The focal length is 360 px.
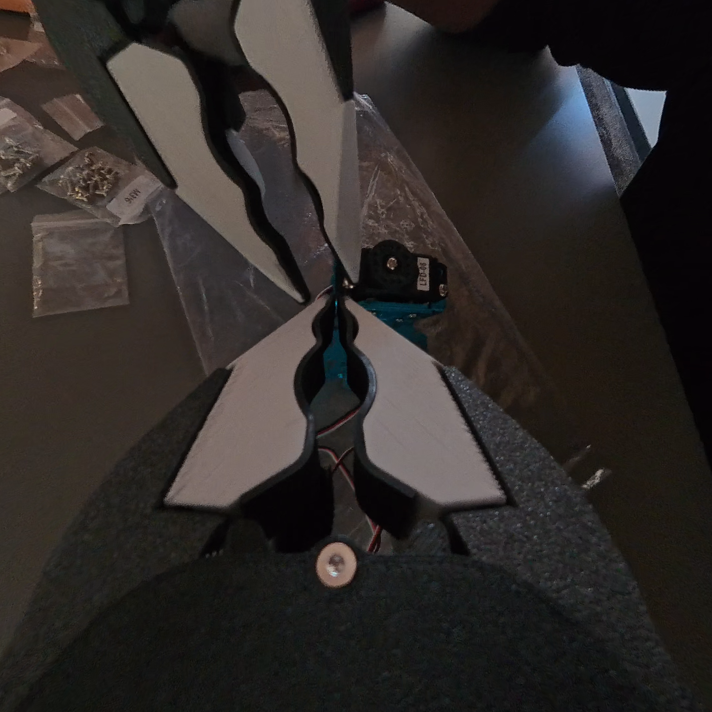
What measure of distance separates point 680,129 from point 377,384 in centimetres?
30.5

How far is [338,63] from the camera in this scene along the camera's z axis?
0.104 metres

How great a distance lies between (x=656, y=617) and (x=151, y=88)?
1.008ft

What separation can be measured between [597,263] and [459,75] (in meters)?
0.200

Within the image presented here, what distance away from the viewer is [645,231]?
10.64 inches

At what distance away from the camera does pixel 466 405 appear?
0.086 meters

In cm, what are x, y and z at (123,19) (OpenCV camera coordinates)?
(-7.3, -10.7, 10.3)

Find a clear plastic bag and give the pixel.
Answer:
[423,206]

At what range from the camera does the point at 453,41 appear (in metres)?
0.314

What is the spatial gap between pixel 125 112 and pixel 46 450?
13.5 cm

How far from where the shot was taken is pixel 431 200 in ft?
0.790

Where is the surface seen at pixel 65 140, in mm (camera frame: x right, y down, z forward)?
(-168, -126, 193)

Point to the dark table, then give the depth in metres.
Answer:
(538,137), 0.294 metres

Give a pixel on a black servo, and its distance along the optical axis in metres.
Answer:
(400,271), 0.151 metres

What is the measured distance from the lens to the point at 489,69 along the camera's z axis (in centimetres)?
31.2

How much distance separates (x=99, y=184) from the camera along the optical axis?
0.185m

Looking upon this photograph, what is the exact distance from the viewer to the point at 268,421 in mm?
80

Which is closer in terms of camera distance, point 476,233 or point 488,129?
point 476,233

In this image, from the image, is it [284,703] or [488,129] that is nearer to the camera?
[284,703]

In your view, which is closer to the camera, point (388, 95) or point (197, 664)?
point (197, 664)
